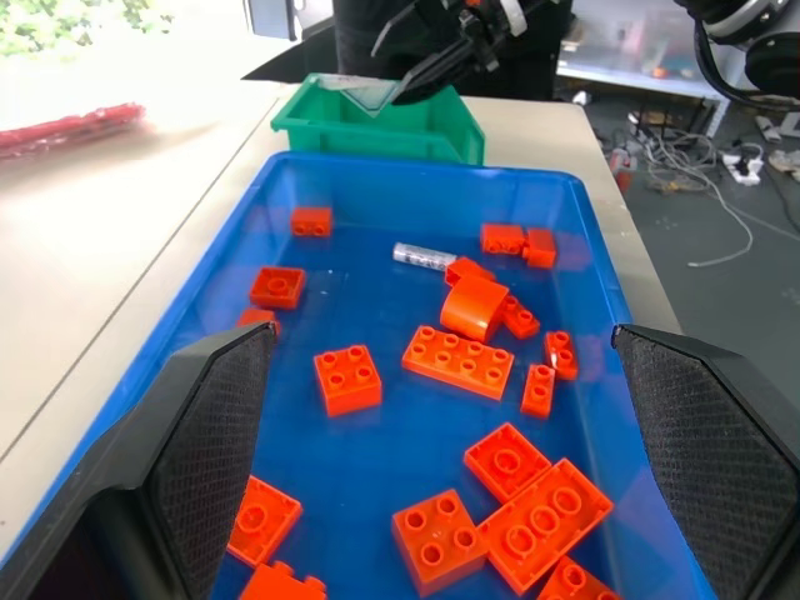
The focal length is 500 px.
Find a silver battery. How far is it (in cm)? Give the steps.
Location: (413, 255)
Opposite edges: (394, 251), (449, 263)
Apparent size = √((449 − 394)² + (263 − 251)²) = 56 px
True size ≈ 4.0 cm
Depth = focal length × true size / apparent size = 500 × 4.0 / 56 = 35.7 cm
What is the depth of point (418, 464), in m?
0.246
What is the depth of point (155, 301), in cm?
33.5
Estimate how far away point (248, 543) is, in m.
0.208
